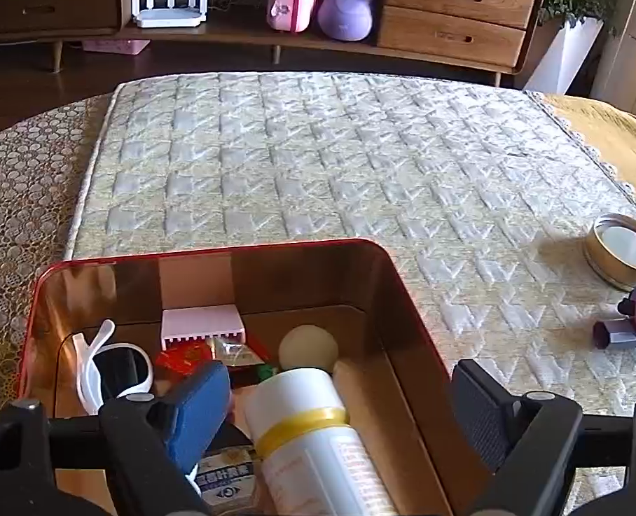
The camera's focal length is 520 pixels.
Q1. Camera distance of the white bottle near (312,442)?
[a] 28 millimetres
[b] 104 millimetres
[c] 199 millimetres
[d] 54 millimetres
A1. [c]

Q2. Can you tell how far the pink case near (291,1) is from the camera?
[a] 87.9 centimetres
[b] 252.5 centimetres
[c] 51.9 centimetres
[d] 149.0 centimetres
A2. [d]

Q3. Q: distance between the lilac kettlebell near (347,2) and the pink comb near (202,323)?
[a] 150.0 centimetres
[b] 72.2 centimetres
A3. [a]

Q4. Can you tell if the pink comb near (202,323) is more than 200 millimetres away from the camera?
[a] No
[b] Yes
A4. [b]

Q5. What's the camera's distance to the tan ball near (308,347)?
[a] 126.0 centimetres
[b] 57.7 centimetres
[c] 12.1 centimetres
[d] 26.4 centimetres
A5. [d]

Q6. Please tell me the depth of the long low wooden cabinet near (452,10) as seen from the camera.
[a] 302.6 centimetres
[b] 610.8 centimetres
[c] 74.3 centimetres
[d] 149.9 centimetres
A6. [d]

